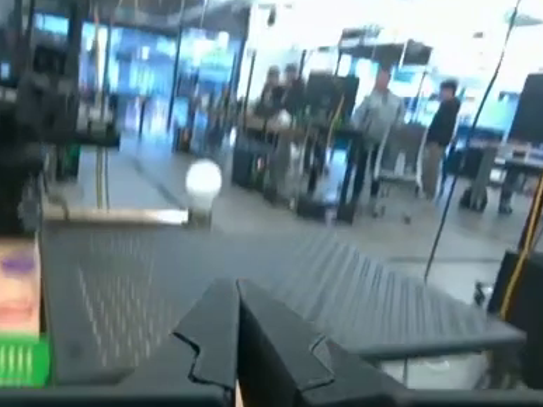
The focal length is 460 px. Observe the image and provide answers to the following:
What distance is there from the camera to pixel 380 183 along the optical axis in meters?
5.046

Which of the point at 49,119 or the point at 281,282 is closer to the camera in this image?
the point at 281,282

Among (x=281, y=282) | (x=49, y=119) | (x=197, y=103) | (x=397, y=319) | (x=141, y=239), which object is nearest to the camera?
(x=397, y=319)

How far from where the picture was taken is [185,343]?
0.069 metres

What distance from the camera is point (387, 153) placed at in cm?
497.6

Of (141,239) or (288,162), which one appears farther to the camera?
(288,162)

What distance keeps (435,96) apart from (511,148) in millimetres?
1162

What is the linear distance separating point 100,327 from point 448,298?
0.895 feet

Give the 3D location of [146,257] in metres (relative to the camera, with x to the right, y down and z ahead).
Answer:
(-0.098, 0.042, 0.346)

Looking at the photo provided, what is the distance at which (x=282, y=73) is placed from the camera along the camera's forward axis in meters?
5.025

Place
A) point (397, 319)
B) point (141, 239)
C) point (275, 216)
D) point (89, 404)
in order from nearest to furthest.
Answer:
point (89, 404) < point (397, 319) < point (141, 239) < point (275, 216)

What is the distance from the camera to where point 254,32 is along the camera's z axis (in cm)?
497.5

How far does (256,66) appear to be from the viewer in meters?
5.046

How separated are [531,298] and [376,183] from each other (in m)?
2.849

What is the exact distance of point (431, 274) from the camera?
3.725 meters

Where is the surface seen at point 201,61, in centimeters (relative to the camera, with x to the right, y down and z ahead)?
(-78.0, -156.3, 498.6)

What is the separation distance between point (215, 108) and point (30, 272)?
4.715 m

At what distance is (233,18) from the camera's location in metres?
4.934

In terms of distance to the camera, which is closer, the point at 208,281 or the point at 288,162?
the point at 208,281

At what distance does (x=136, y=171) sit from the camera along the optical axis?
501.2 centimetres

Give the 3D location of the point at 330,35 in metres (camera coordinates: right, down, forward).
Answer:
(0.583, -1.724, 4.885)

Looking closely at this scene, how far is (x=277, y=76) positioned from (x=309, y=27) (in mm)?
581

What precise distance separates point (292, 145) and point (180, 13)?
6.098 ft
